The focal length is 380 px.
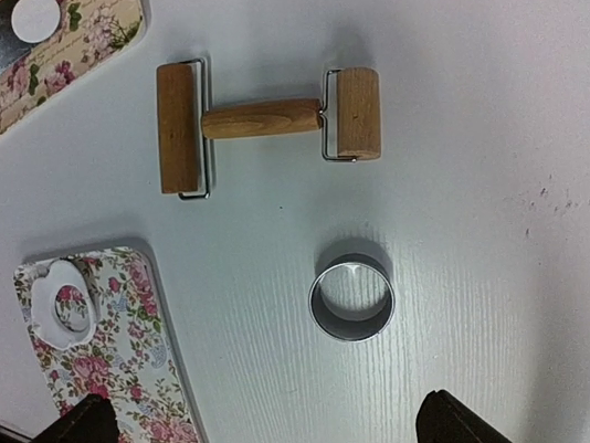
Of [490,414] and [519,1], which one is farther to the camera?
[490,414]

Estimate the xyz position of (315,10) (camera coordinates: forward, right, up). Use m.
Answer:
(0.268, 0.018, 0.166)

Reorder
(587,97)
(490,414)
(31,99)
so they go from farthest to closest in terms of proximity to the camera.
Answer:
(31,99) → (490,414) → (587,97)

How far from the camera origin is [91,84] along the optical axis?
322mm

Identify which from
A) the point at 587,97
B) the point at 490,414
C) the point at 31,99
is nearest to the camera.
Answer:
the point at 587,97

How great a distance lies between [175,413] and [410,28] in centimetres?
41.6

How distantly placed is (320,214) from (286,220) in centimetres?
2.7

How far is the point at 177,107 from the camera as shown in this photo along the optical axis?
0.913 feet

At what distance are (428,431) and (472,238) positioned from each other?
0.659 feet

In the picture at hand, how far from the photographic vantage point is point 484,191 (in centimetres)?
25.9

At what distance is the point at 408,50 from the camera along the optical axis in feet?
0.845

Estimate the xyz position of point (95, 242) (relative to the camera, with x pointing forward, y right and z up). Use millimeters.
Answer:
(343, -198, -21)

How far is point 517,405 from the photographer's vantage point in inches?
10.65

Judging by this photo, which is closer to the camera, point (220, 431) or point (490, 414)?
point (490, 414)

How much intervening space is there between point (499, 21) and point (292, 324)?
29.6 centimetres

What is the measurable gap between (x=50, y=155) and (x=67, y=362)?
244mm

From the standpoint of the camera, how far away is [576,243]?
246 mm

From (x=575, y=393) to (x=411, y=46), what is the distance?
32.9 centimetres

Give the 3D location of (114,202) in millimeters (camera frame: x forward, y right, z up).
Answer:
(331, -170, 18)

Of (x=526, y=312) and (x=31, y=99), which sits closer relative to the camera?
(x=526, y=312)

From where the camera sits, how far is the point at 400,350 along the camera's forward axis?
289mm

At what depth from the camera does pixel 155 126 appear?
311 millimetres

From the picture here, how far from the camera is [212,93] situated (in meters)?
0.296
